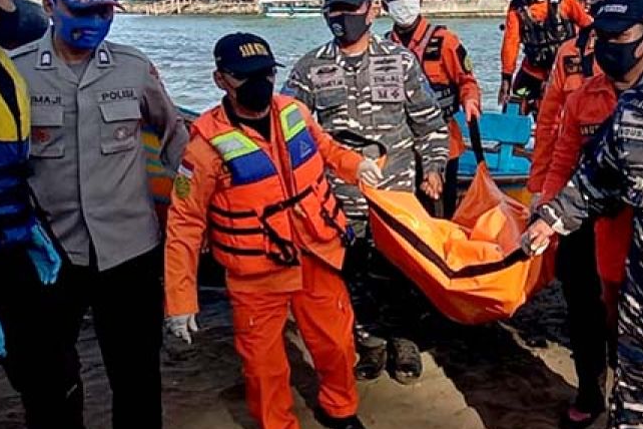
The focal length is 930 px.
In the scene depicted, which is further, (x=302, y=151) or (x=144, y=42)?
(x=144, y=42)

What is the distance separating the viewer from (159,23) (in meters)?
58.2

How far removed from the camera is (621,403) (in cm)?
310

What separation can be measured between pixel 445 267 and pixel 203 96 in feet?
56.2

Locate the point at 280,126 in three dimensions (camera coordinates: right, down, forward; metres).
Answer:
(-0.16, -0.34, 3.62)

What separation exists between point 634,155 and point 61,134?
1990 mm

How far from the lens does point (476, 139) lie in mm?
4996

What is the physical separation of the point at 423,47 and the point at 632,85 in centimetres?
260

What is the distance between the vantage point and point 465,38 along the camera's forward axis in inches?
1404

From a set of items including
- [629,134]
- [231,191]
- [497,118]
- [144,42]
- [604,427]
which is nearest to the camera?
[629,134]

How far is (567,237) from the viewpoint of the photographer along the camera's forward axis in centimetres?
411

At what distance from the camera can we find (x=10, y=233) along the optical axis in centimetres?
308

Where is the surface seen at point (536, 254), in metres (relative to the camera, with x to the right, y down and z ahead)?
(0.77, 0.14, 3.32)

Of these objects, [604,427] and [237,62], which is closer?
[237,62]

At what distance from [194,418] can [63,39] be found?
6.50 feet

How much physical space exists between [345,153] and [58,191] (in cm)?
117

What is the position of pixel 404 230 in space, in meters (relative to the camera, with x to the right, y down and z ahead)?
(0.37, 0.07, 4.19)

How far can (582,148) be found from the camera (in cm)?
374

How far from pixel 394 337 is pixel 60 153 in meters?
2.37

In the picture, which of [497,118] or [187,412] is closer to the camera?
[187,412]

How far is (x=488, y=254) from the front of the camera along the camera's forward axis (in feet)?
13.2

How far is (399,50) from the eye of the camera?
4673mm

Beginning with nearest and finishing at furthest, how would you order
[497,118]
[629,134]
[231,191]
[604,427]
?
1. [629,134]
2. [231,191]
3. [604,427]
4. [497,118]
